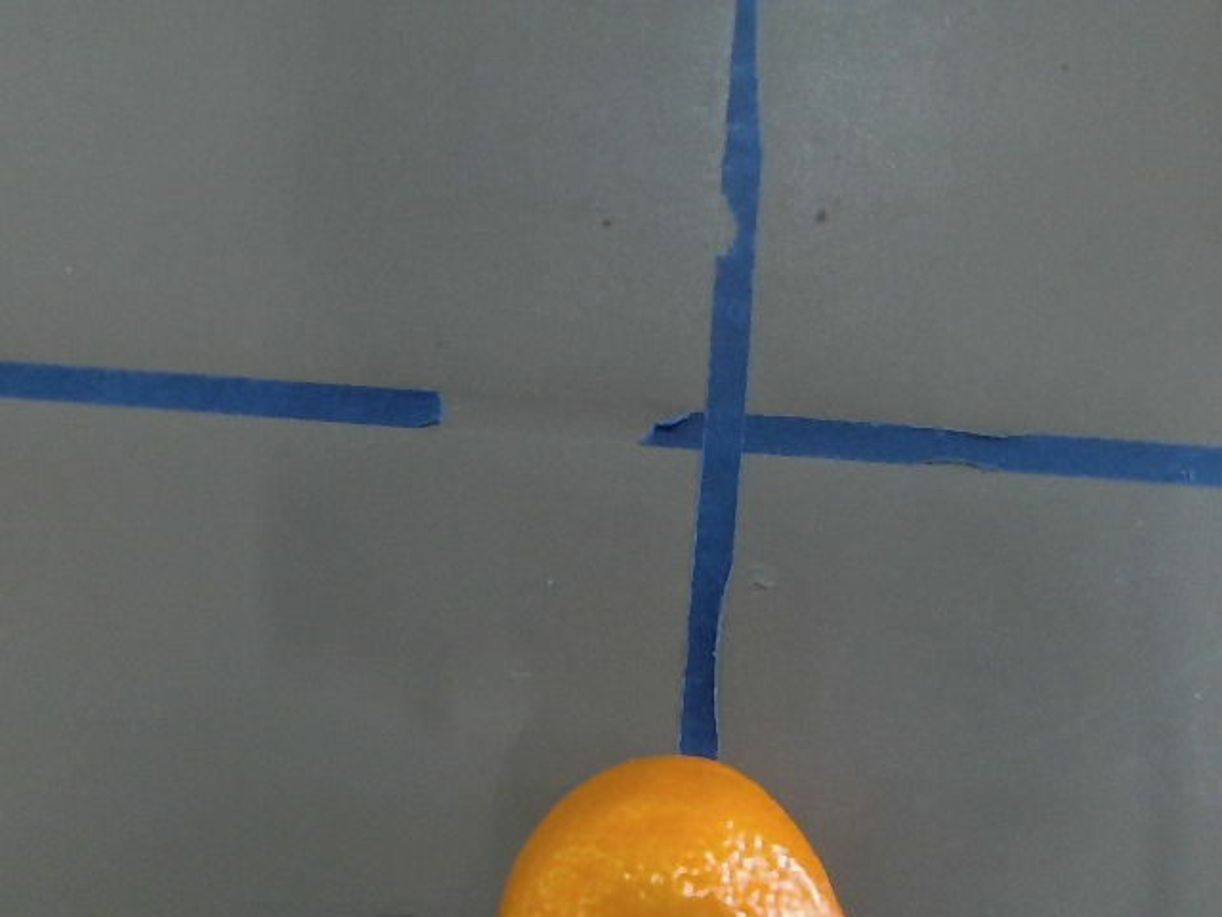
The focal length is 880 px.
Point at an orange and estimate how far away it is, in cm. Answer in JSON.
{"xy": [673, 835], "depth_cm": 17.0}
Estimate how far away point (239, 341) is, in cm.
23.8
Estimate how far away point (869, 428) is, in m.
0.225
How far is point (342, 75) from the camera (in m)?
0.244
